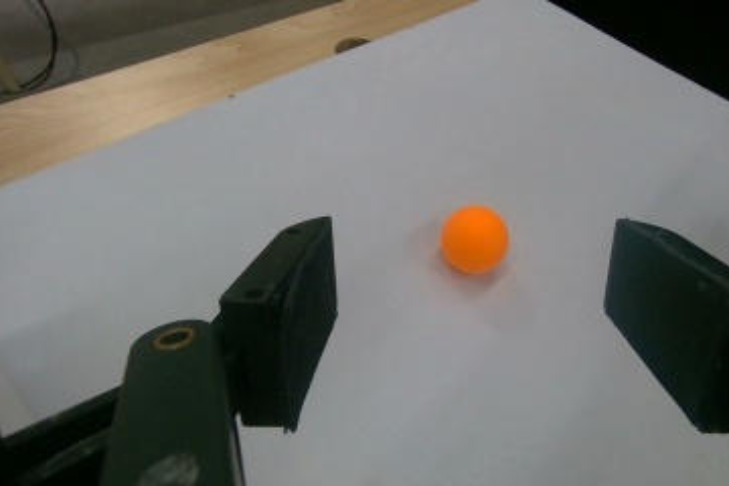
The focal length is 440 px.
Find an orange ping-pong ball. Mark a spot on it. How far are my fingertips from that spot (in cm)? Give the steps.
Where the fingertips would meet: pixel (467, 268), depth ≈ 11.2 cm
Orange ping-pong ball: pixel (476, 237), depth ≈ 24.7 cm
Forward = object depth − fingertip depth = 24.7 − 11.2 = 13.5 cm
Right of the fingertips ≈ 1.8 cm
Down from the fingertips ≈ -0.9 cm
Distance = √(forward² + right² + down²) = √(13.5² + 1.8² + (-0.9)²) = 13.6 cm
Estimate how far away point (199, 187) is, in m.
0.27
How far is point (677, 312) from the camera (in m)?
0.08
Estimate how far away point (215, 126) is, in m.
0.31
